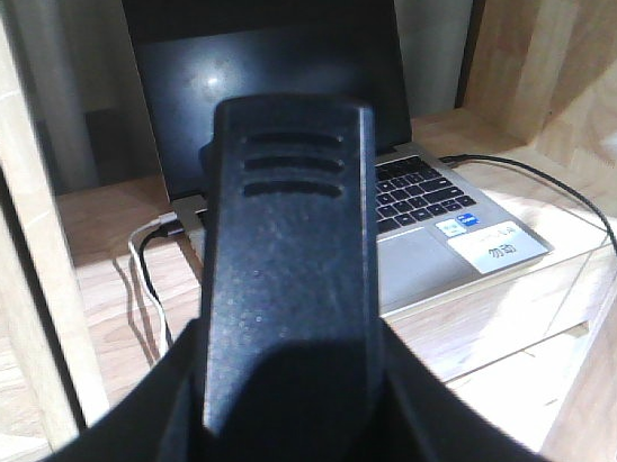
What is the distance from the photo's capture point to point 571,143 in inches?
26.45

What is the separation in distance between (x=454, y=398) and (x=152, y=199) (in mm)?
547

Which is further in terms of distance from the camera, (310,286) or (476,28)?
(476,28)

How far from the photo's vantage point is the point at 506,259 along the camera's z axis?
0.527 metres

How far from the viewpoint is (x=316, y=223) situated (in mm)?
98

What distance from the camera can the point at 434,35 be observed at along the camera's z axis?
848 millimetres

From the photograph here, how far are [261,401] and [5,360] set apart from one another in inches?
15.89

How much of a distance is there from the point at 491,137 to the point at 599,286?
0.744ft

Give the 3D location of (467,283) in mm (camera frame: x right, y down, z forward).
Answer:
(141, 47, 500)

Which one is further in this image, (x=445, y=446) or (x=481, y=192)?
(x=481, y=192)

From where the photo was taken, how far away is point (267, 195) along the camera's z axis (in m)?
0.099

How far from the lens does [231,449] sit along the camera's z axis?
90mm

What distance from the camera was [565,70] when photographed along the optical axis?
648mm

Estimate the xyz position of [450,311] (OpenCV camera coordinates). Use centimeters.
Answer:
(13.1, 7.5, 51.9)

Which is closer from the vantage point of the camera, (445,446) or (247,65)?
(445,446)

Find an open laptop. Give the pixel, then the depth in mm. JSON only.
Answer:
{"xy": [423, 206], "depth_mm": 586}

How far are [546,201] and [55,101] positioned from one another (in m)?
0.562

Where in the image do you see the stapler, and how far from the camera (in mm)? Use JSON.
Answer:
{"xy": [287, 229], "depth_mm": 98}

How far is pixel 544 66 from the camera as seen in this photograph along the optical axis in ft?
2.208
